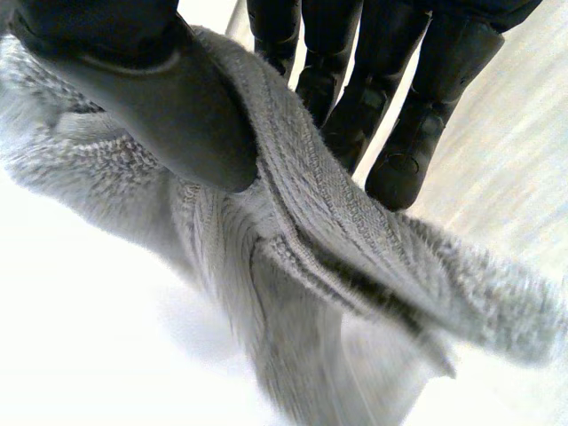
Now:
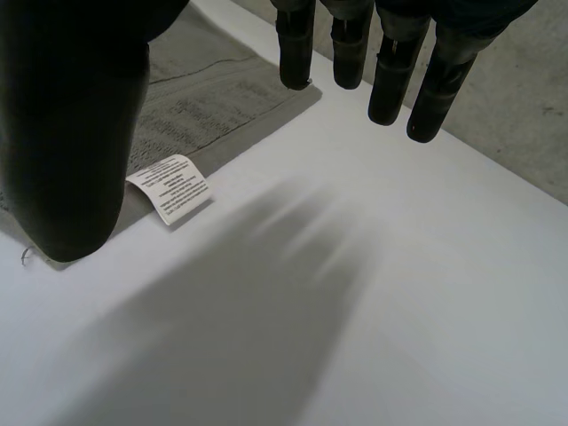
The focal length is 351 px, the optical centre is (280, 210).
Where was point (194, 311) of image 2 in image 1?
out of view
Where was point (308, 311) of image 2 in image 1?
out of view
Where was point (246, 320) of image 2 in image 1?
out of view
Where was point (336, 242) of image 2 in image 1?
out of view
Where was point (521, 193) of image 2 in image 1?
out of view
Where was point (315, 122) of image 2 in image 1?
out of view
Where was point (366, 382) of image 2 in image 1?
out of view
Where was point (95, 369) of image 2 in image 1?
out of view
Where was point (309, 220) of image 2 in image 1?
out of view
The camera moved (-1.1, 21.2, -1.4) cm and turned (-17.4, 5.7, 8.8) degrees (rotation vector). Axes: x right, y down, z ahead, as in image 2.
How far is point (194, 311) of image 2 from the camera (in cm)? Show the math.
Match in image 1: out of view, so can't triangulate
Depth by eye ≈ 16.6 cm
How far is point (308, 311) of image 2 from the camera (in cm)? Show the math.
Match in image 1: out of view, so can't triangulate
Depth by eye ≈ 19.2 cm
